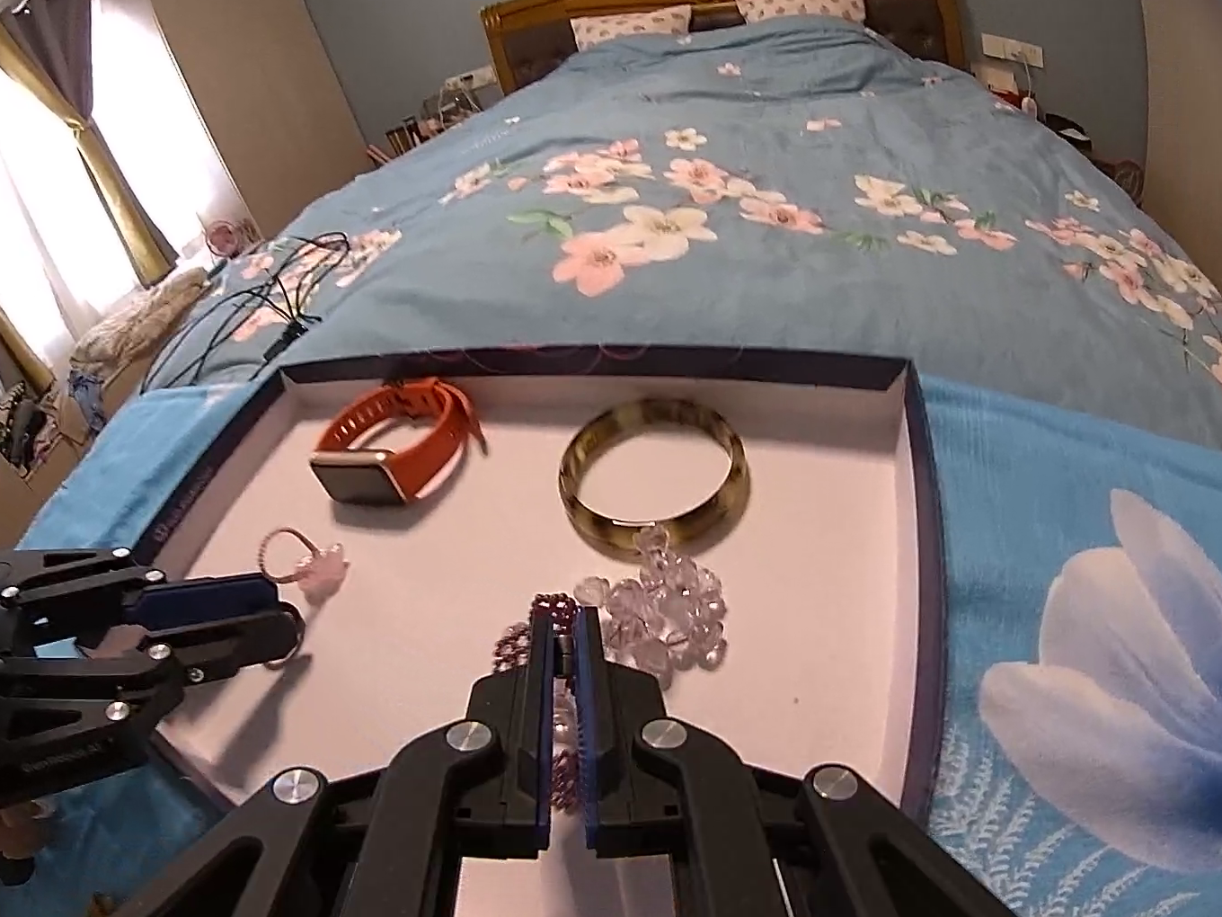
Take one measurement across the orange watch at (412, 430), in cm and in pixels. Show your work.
True size ≈ 6.9 cm
Edges: (326, 491), (464, 394)
Size in the image = √((464 − 326)² + (491 − 394)²) = 169 px
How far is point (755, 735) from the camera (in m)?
0.121
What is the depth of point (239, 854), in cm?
5.1
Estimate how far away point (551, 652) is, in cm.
10.7
